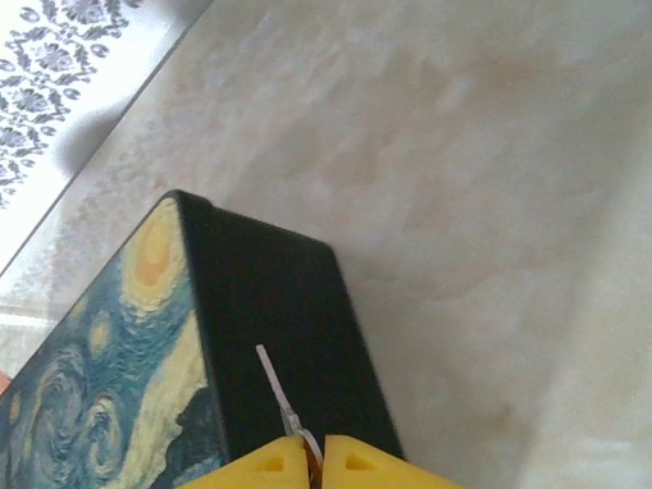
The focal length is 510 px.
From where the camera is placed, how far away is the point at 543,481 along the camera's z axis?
15.8 centimetres

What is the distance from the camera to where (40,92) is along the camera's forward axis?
459mm

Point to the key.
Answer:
(281, 392)

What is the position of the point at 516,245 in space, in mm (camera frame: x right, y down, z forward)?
(68, 0, 183)

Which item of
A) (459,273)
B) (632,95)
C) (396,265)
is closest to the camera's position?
(632,95)

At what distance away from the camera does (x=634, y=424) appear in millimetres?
145

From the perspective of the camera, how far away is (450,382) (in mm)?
188

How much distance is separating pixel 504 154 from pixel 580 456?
0.108m

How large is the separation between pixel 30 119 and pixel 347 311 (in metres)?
0.422

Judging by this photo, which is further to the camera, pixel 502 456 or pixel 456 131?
pixel 456 131

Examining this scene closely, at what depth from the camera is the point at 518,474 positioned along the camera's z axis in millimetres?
164

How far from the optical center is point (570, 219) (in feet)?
0.565

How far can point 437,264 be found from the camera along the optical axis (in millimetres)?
204

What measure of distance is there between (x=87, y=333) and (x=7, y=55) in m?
0.327

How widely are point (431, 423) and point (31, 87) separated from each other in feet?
1.493

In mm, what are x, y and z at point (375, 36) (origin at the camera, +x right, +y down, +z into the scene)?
(25, -103, 258)

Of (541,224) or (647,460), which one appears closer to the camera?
(647,460)

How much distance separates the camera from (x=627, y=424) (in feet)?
0.481
